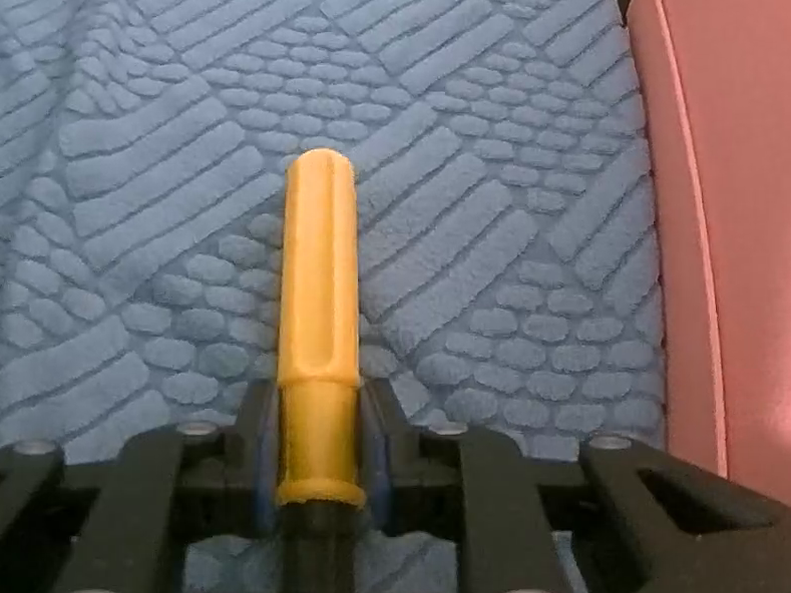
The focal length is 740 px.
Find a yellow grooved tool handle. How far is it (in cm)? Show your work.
Location: (320, 379)
Edge pixels: (280, 328), (357, 328)
Apparent span = 357 - 280 = 77 px
Real span ~ 1.6 cm
Distance = focal length * real span / apparent span = 740 * 1.6 / 77 = 15.4 cm
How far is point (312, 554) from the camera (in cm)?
11.7
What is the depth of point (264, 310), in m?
0.201
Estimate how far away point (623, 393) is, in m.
0.187
